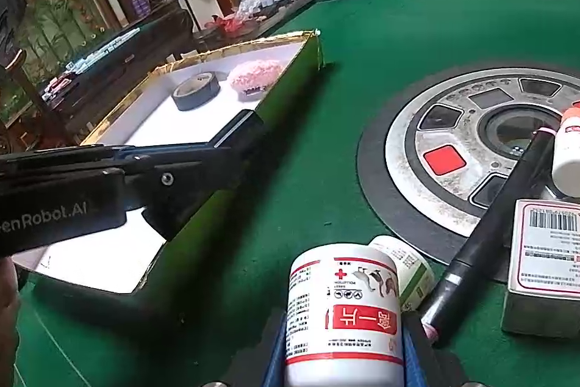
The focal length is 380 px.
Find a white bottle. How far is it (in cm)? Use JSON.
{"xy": [343, 300], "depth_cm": 10.1}
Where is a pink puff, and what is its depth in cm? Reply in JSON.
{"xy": [251, 77], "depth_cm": 34.3}
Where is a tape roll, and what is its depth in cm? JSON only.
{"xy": [200, 88], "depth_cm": 37.8}
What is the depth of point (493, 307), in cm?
15.5
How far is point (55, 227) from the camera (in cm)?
8.2
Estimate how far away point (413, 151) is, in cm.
23.9
